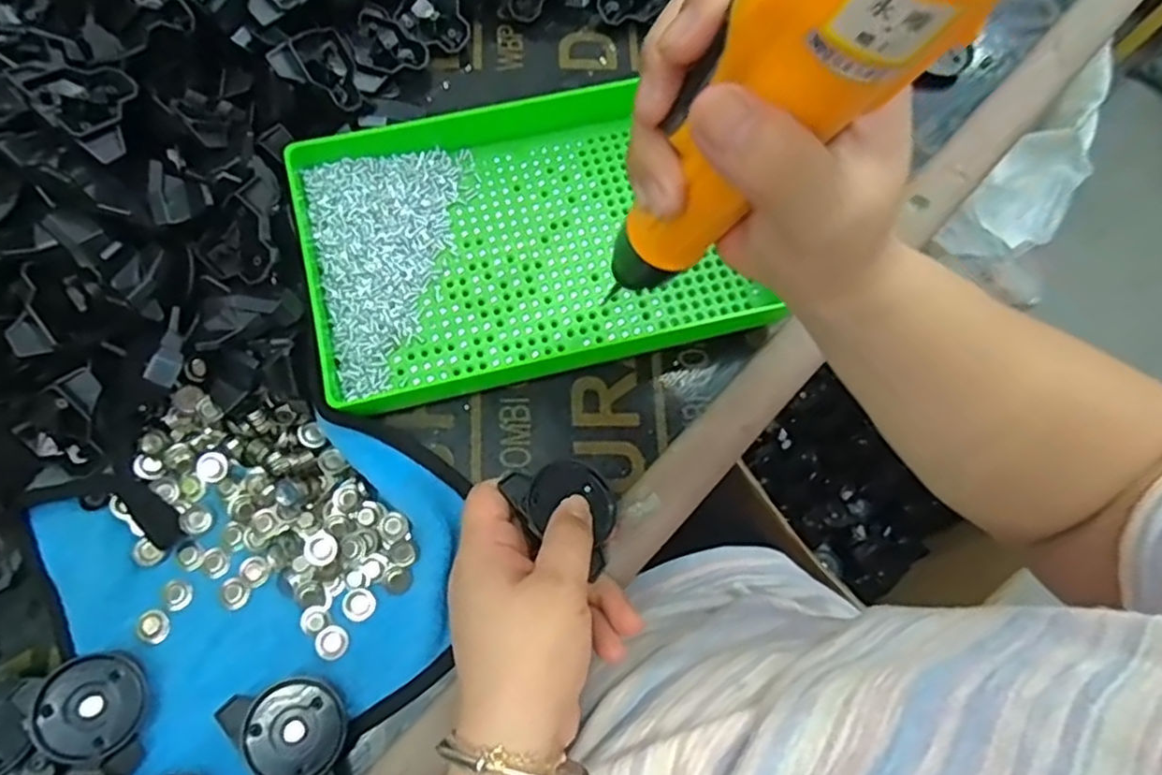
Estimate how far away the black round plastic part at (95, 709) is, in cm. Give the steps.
Edges: (32, 709), (146, 709)
Actual span ≈ 5.0 cm
Apparent span = 146 - 32 = 114 px
Focal length ≈ 690 px
Depth = focal length * actual span / apparent span = 690 * 5.0 / 114 = 30.3 cm
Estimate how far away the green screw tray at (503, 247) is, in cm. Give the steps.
Edges: (324, 393), (783, 304)
Actual span ≈ 25.4 cm
Apparent span = sqrt((783 - 324)^2 + (393 - 304)^2) = 468 px
Depth = focal length * actual span / apparent span = 690 * 25.4 / 468 = 37.4 cm
